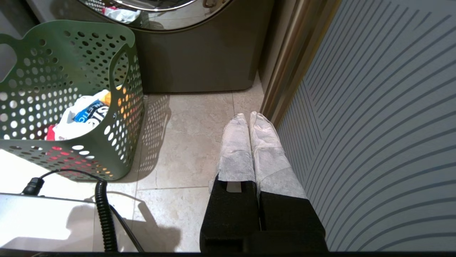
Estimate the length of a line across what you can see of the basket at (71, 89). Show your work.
Physical span ≈ 40.9 cm
Endpoints: (71, 20), (71, 168)
Apparent span = 168 − 20 = 148 px
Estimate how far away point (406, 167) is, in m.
0.20
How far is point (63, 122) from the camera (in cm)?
67.1
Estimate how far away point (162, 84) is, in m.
0.86
